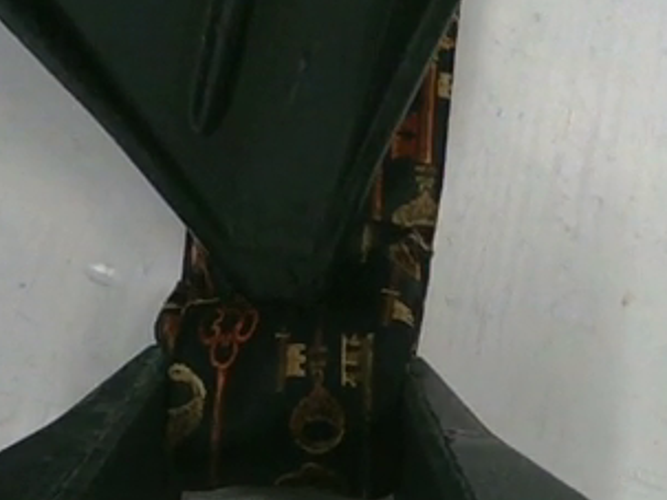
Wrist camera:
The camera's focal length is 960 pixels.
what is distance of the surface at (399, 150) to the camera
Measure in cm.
14.5
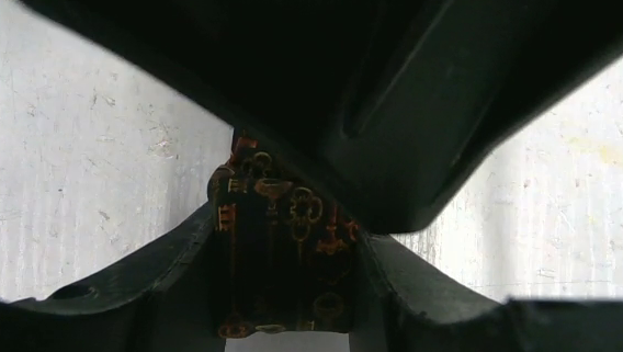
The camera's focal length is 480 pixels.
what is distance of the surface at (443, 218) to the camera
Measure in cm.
16.0
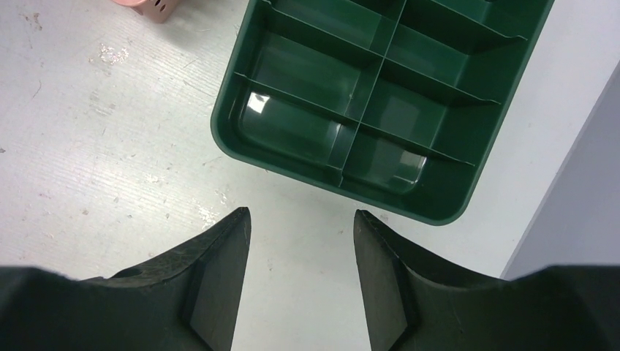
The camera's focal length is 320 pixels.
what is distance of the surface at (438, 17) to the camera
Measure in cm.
29.6
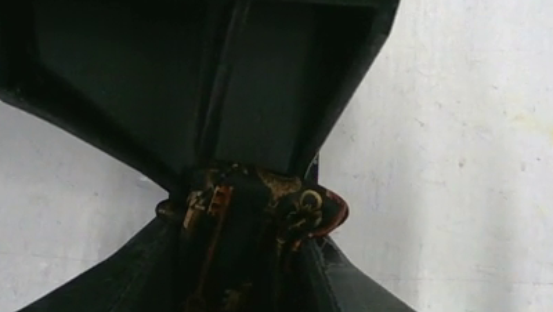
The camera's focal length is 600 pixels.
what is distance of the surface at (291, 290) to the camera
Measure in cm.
13.1
